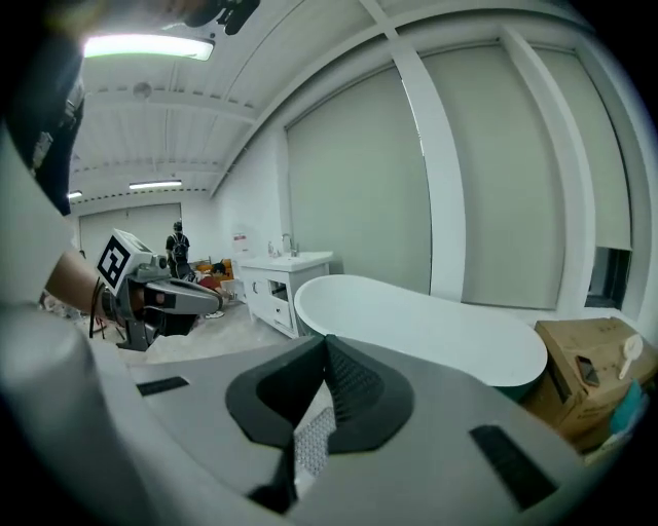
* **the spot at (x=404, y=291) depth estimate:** 99.3cm
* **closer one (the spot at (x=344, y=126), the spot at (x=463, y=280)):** the spot at (x=463, y=280)
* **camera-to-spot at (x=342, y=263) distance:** 154.1cm
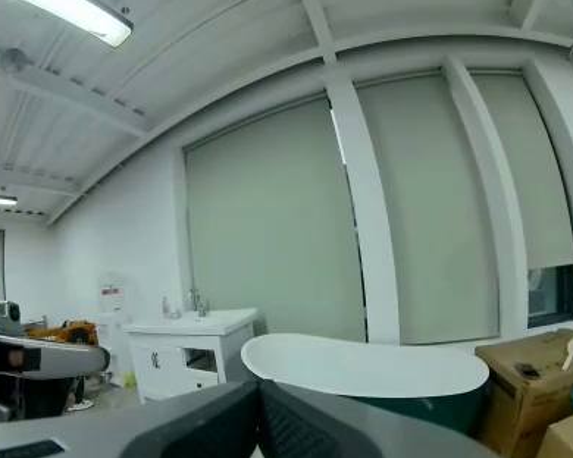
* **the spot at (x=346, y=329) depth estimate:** 153.6cm
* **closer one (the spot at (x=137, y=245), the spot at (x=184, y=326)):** the spot at (x=184, y=326)
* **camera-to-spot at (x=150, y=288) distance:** 203.1cm
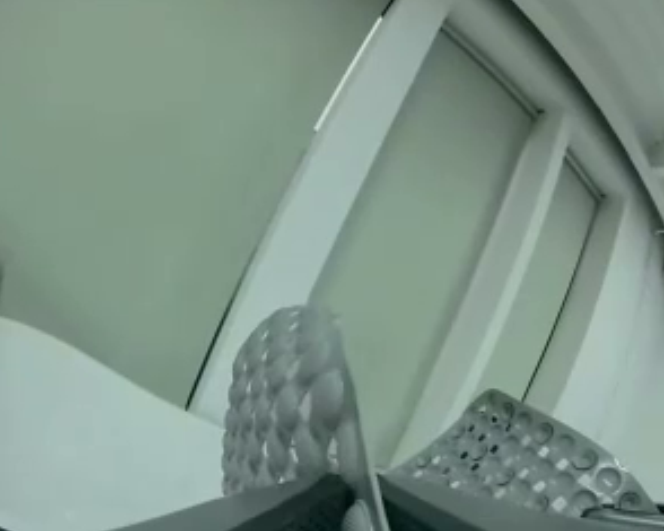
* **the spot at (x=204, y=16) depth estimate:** 114.5cm
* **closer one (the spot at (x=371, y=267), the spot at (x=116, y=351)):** the spot at (x=116, y=351)
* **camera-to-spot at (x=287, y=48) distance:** 127.1cm
